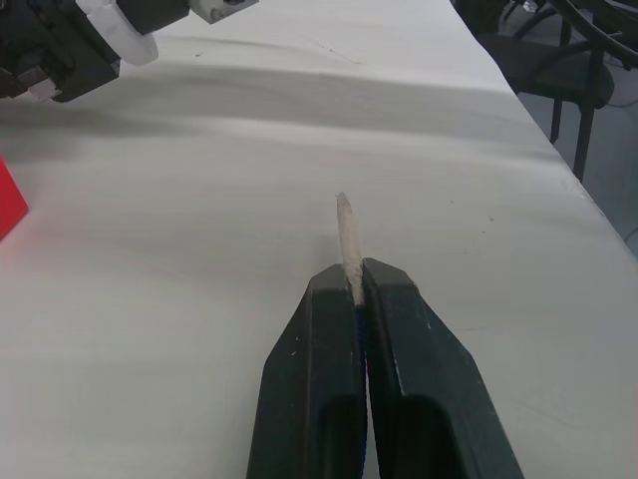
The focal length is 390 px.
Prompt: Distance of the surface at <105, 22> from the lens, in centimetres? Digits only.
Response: 14.4

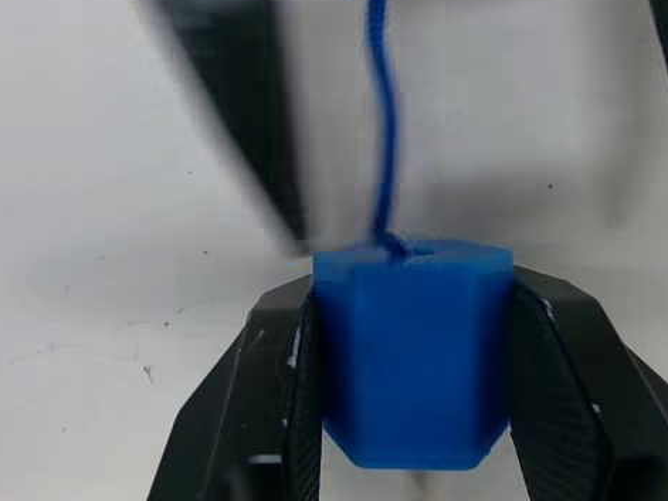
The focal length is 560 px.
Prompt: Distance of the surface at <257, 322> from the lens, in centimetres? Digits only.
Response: 7.6

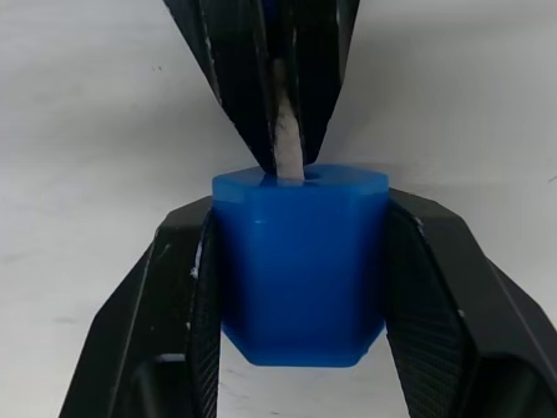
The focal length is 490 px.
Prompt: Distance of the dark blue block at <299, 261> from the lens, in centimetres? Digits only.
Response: 7.7

